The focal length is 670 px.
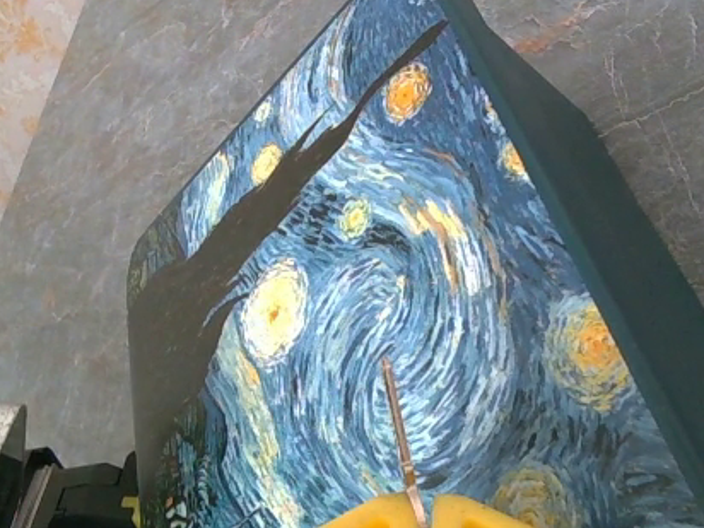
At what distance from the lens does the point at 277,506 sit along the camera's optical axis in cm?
13.2

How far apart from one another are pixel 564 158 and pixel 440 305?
3.7 centimetres

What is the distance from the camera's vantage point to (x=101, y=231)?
43.5cm

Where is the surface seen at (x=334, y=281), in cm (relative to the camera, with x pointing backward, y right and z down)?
(-13.4, -0.3, 0.3)

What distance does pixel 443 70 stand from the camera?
12.5cm

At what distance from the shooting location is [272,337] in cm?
14.4

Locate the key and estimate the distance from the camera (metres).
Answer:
(404,438), 0.111 metres

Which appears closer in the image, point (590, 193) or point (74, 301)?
point (590, 193)

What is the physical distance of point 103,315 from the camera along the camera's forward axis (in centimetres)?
39.9

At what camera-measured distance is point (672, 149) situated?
6.64 inches

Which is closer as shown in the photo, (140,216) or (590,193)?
(590,193)

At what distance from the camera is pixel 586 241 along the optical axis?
0.099 meters

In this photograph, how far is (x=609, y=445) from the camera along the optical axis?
0.086 metres

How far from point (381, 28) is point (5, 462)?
123 mm

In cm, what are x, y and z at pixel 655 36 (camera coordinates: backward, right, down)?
(-18.2, 8.6, -6.5)

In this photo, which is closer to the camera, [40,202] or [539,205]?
[539,205]

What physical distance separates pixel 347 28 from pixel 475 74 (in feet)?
0.141

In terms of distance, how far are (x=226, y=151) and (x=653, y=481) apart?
133 mm
